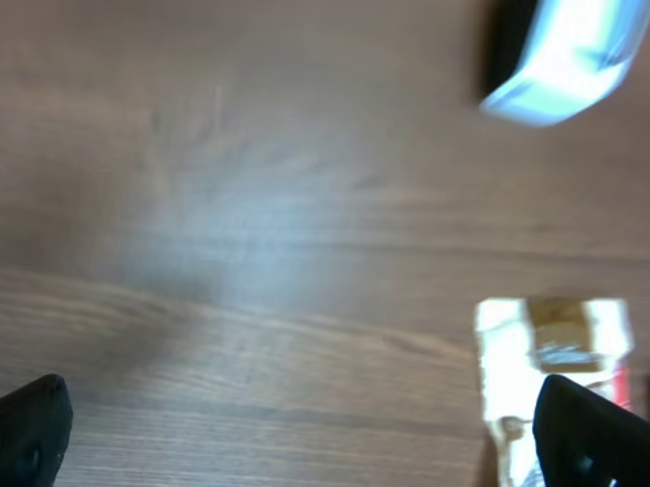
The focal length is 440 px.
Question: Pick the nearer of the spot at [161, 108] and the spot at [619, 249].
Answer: The spot at [161, 108]

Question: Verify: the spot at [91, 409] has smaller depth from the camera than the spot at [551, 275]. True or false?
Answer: True

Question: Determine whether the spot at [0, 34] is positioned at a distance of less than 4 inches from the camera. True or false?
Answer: False

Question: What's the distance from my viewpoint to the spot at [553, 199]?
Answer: 17.3 inches

